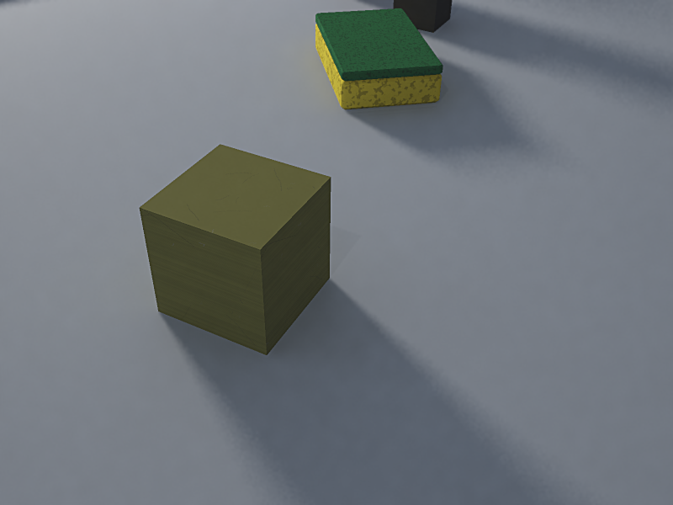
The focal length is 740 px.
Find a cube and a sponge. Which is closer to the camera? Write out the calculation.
Cube: at (239, 245), depth: about 26.6 cm
Sponge: at (377, 59), depth: about 45.7 cm
Compare the depths: 26.6 < 45.7
Closer to the camera: cube
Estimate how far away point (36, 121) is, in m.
0.442
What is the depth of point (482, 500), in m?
0.246
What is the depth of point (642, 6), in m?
0.608
